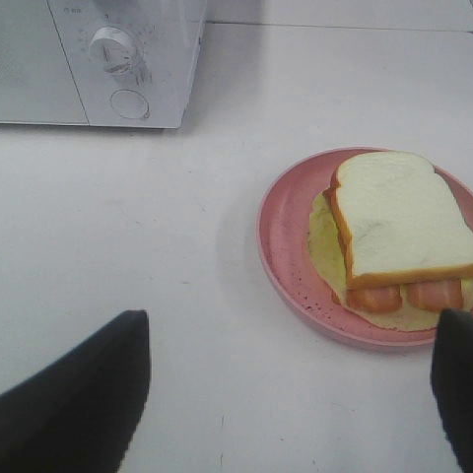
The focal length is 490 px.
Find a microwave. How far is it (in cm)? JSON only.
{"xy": [91, 63], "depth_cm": 45.4}
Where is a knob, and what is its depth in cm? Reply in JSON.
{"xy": [112, 48], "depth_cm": 42.5}
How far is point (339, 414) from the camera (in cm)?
35.0
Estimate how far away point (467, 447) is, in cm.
10.3
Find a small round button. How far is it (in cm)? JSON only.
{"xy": [130, 103], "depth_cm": 48.8}
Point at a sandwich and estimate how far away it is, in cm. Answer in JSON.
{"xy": [399, 258], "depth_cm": 37.5}
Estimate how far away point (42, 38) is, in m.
0.436
